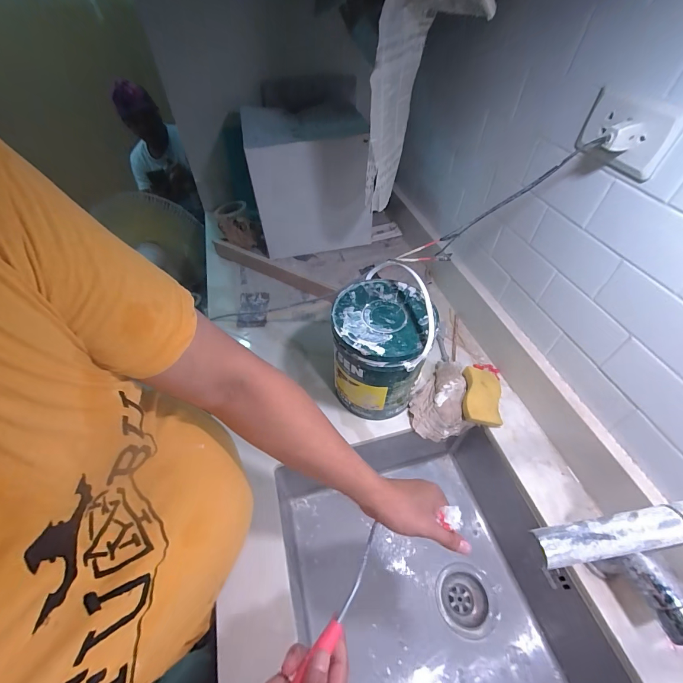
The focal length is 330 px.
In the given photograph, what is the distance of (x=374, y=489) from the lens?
1.350 ft

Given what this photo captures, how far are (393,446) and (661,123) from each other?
0.619 m

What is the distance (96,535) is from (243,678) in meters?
0.341

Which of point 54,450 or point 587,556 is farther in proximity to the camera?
point 587,556

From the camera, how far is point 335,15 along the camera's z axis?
2.397 ft

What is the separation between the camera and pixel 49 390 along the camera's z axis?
0.609ft

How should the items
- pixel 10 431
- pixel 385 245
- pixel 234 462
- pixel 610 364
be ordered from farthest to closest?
pixel 385 245, pixel 610 364, pixel 234 462, pixel 10 431

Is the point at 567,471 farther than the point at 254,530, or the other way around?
the point at 567,471

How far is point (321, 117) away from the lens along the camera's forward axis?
84.8cm

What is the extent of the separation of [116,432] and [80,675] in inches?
5.17

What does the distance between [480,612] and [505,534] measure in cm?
15.6

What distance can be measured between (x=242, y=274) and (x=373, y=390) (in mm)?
569

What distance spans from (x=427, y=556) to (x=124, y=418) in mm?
684

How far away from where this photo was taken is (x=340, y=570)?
66.5cm

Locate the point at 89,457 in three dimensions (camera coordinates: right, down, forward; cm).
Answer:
(-15.9, 7.4, 20.8)

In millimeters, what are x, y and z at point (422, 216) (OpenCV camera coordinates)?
(240, -372, 976)

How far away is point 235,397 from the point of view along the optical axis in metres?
0.345

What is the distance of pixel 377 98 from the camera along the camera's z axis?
50.4cm

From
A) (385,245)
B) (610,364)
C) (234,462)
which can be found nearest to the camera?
(234,462)

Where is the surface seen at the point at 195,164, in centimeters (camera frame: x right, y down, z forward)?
(-51.7, -62.5, 115.8)

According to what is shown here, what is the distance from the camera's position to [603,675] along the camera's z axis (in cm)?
54.9

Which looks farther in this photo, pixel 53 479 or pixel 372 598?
pixel 372 598

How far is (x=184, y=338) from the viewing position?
0.273m
